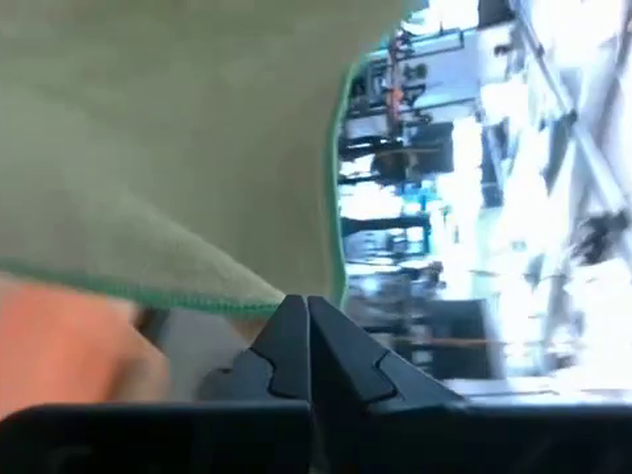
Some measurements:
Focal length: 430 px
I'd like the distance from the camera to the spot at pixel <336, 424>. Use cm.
7.7 cm

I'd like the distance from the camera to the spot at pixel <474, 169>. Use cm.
434.6 cm

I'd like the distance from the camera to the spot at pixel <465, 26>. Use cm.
455.4 cm

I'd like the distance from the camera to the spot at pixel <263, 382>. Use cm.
6.3 cm

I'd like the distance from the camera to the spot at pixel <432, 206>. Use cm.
427.7 cm

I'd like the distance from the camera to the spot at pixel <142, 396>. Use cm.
47.5 cm

